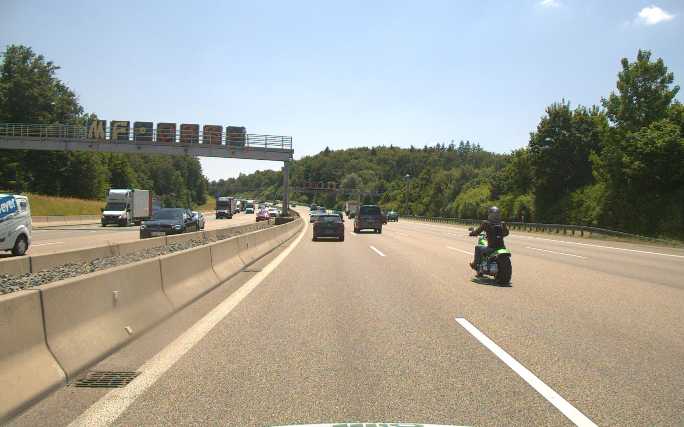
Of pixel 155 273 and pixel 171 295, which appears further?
pixel 171 295

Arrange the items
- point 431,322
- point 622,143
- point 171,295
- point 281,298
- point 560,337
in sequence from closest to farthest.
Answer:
point 560,337
point 431,322
point 171,295
point 281,298
point 622,143

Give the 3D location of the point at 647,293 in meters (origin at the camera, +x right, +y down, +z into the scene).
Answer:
(5.81, 1.54, 11.13)

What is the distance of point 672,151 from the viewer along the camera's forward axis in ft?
131

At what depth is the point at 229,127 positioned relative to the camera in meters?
48.2

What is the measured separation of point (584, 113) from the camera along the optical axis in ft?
195

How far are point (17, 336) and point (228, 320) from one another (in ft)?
12.6

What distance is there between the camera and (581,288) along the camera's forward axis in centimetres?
1184

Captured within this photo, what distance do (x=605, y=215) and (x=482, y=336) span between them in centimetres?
4456

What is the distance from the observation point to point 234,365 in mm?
5823

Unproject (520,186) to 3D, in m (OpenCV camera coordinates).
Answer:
(22.77, -2.99, 75.65)

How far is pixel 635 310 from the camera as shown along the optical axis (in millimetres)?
9160

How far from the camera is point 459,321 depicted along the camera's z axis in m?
8.16

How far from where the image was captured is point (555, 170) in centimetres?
5848

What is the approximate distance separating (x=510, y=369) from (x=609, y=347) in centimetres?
174

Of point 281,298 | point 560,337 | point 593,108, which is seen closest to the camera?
point 560,337

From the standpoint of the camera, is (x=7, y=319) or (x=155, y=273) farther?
(x=155, y=273)

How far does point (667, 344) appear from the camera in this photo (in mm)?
6854

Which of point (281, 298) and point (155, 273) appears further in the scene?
point (281, 298)

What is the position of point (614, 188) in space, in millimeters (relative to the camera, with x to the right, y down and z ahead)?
(21574, -1704, 46465)

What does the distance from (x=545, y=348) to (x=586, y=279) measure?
300 inches

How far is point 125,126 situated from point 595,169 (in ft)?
134

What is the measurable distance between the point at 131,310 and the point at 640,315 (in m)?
7.30
